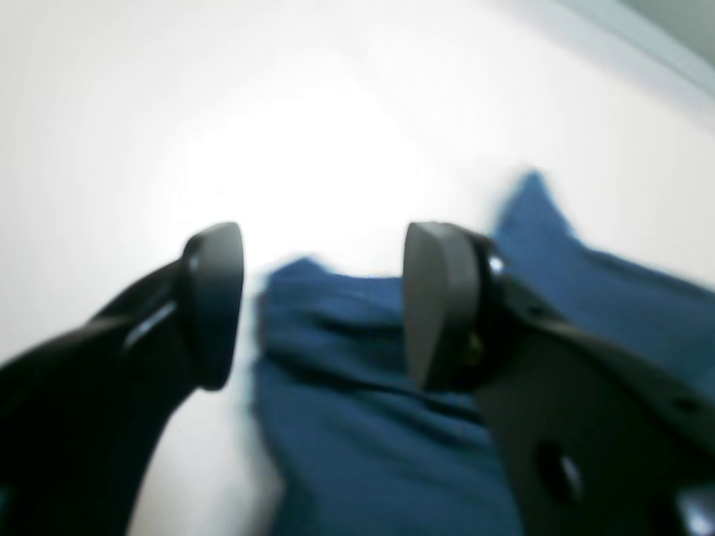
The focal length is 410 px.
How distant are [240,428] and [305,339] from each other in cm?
6.5

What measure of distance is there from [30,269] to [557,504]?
0.869 ft

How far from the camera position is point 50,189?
232mm

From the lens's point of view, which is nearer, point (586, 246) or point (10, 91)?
point (10, 91)

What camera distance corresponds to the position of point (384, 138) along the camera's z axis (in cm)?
33.2

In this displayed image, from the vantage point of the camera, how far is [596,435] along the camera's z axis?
63mm

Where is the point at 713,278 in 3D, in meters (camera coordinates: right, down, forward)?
(0.364, 0.011, 0.438)

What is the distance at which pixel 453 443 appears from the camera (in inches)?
10.90

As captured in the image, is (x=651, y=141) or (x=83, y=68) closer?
(x=83, y=68)

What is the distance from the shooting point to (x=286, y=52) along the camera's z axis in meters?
0.323

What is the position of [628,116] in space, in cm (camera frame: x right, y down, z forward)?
(29.3, -16.5, 46.0)

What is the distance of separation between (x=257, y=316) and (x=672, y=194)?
455 mm

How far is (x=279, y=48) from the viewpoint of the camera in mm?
322

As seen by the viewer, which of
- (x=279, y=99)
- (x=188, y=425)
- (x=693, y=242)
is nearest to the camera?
(x=188, y=425)

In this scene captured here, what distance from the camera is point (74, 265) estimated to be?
223 millimetres

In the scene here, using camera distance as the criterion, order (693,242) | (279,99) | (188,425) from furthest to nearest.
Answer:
(693,242), (279,99), (188,425)

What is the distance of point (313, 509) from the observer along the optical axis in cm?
23.5

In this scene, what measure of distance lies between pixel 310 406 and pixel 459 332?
18.4 cm

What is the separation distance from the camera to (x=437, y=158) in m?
0.346

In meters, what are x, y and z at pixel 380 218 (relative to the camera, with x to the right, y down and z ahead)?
(0.016, -0.037, 0.309)

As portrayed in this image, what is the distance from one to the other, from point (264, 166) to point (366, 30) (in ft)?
0.559

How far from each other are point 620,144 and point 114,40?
475 mm
